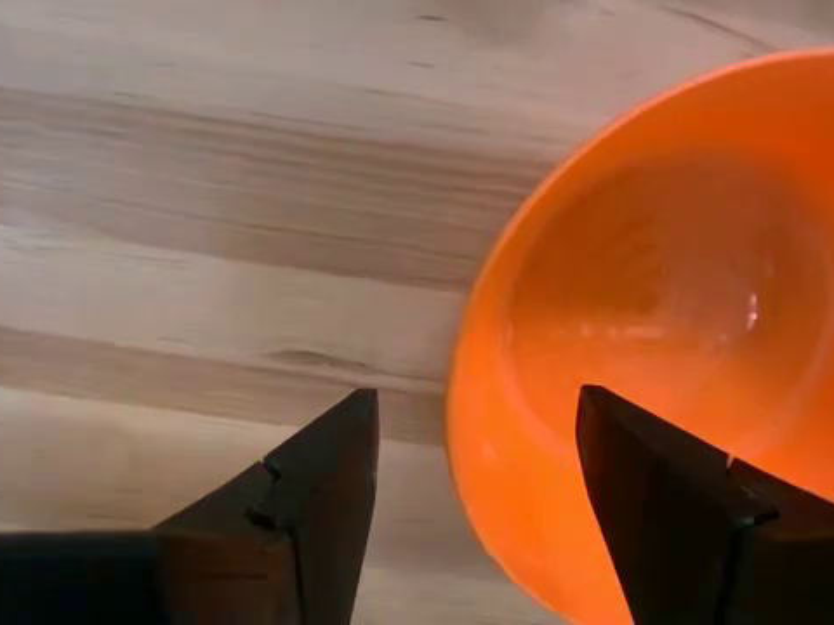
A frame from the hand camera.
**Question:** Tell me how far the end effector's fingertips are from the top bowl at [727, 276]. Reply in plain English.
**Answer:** Straight-line range from the fingertips to the top bowl at [727, 276]: 77 millimeters.

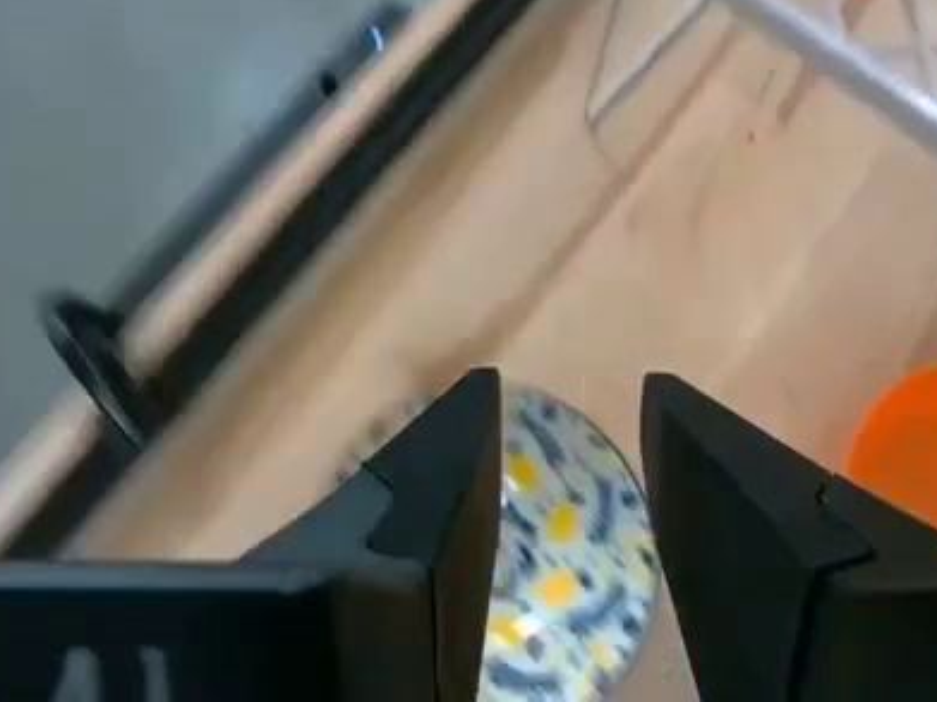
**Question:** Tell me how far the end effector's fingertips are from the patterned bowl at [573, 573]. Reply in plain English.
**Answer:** Straight-line range from the fingertips to the patterned bowl at [573, 573]: 237 millimeters.

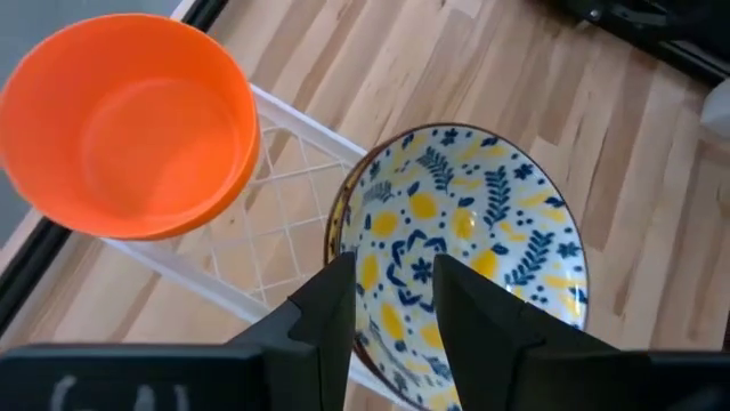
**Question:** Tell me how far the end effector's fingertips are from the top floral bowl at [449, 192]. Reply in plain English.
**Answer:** Straight-line range from the fingertips to the top floral bowl at [449, 192]: 95 millimeters.

